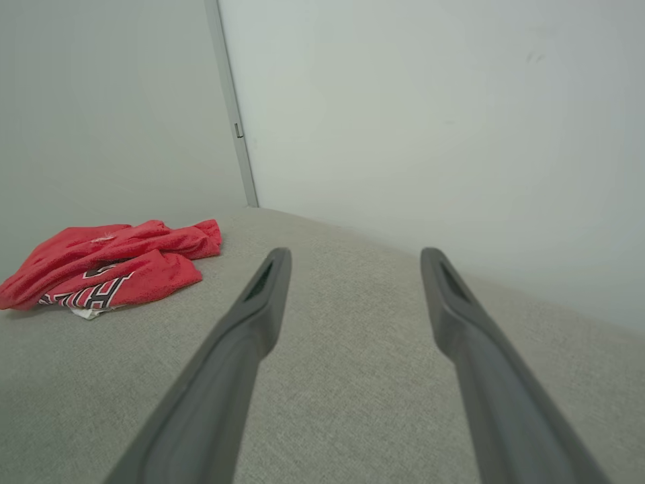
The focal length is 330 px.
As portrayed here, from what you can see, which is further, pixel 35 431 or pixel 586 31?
pixel 586 31

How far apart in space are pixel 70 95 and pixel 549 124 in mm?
793

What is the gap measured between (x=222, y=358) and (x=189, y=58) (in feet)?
2.71

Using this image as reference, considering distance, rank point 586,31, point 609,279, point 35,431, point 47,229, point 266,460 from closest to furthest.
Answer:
1. point 266,460
2. point 35,431
3. point 586,31
4. point 609,279
5. point 47,229

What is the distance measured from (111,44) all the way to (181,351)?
2.054 feet

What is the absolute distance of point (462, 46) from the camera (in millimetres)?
445

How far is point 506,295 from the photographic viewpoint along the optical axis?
0.37 metres

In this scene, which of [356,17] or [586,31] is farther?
[356,17]

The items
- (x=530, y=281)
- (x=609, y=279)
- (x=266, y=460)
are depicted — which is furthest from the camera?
(x=530, y=281)

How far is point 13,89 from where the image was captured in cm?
55.6

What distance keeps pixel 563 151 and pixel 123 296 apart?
1.867 feet

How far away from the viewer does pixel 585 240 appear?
0.42 meters

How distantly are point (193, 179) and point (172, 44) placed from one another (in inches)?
11.34

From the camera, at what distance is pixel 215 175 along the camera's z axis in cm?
85.7

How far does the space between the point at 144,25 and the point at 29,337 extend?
602 mm

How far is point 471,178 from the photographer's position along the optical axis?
502mm

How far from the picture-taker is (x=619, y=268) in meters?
0.40

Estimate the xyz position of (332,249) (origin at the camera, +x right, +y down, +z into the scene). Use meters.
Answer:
(0.014, 0.011, 0.483)

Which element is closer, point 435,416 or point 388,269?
point 435,416

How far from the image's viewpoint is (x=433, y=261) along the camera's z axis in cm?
9.4

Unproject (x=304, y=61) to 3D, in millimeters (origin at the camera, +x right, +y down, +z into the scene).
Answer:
(-37, -360, 652)

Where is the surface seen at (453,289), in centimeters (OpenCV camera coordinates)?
(3.6, 1.3, 8.7)

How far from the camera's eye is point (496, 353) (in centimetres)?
6.8
